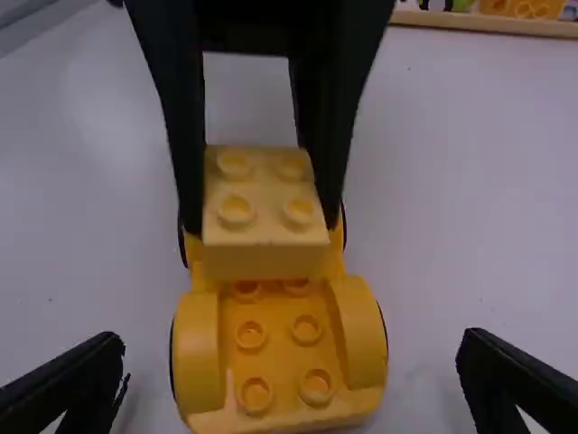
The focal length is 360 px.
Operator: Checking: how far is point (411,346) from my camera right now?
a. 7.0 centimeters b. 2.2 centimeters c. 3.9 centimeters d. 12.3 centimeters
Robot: d
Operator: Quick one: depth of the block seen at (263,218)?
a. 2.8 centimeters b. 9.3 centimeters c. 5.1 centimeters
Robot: b
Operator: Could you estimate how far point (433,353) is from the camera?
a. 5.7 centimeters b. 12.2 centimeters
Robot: b
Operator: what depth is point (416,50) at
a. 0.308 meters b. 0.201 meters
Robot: a
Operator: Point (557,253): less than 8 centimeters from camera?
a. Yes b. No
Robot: b
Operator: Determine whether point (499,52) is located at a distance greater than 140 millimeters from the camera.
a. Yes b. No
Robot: a
